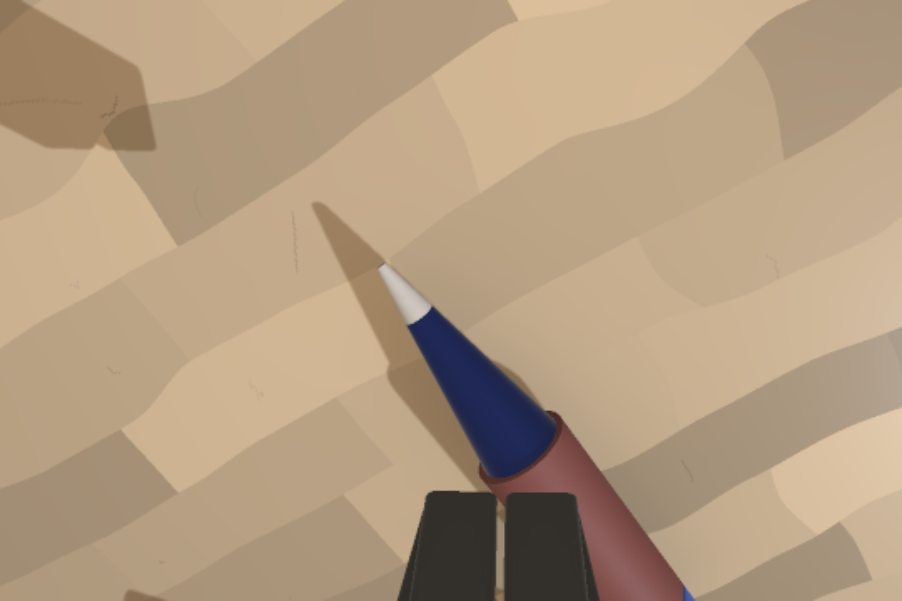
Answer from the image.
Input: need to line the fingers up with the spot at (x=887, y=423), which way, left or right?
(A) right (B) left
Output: (A)
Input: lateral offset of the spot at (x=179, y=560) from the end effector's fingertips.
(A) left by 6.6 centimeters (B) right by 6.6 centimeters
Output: (A)
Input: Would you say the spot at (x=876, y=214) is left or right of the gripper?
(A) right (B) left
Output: (A)
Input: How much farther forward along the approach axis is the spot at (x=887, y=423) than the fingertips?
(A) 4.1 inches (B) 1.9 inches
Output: (B)
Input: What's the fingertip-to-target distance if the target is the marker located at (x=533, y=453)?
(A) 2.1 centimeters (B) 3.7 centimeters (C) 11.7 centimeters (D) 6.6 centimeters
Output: (B)
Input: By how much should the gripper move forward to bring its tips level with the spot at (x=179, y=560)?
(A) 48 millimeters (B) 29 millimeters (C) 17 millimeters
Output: (A)
